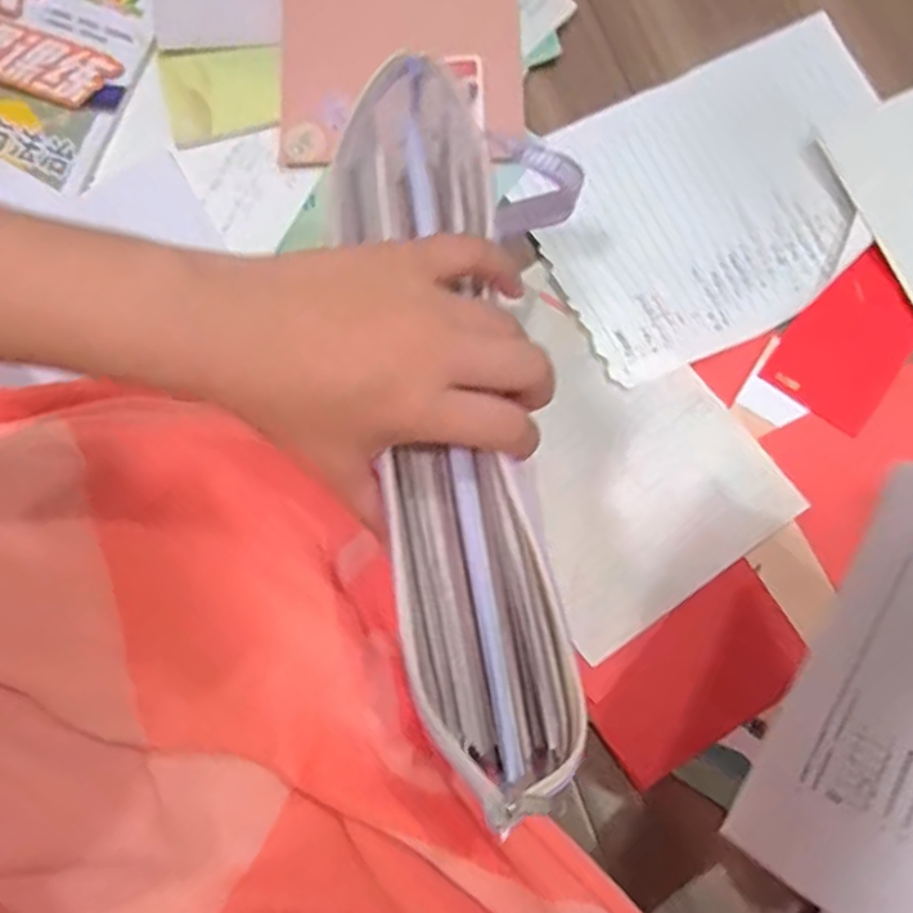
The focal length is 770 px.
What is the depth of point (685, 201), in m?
0.559
